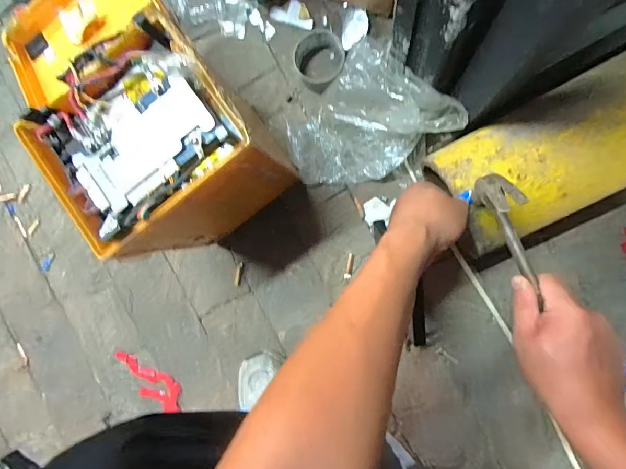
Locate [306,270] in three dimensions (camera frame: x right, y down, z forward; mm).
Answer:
(-10, 61, 651)

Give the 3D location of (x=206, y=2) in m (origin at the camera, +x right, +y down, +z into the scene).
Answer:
(-0.180, -0.392, 0.649)

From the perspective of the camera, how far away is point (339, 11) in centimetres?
61.9

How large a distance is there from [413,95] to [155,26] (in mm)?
306

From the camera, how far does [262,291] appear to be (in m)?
0.658

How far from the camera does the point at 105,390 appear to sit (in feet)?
2.298

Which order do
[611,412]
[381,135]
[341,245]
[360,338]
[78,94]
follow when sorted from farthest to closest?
[341,245] > [381,135] > [78,94] > [611,412] > [360,338]

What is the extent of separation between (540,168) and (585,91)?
0.113 meters

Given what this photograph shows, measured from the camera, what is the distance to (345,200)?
63.3cm

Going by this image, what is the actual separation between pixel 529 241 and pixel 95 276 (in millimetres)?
734

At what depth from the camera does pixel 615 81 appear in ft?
1.458

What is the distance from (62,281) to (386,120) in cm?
63.0

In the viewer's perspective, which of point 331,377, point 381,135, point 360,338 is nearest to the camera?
point 331,377

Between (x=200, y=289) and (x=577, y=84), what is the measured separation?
0.624 metres

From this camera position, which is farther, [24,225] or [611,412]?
[24,225]

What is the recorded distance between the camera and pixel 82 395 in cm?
71.5

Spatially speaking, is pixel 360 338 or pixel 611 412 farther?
pixel 611 412

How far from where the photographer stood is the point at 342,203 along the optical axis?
0.634 meters

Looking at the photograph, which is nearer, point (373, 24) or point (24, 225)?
point (373, 24)

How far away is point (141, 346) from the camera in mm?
692

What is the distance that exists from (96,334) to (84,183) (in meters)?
0.418

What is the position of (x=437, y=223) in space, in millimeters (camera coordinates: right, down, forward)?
(118, -10, 364)

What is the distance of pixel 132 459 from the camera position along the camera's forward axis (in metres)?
0.286
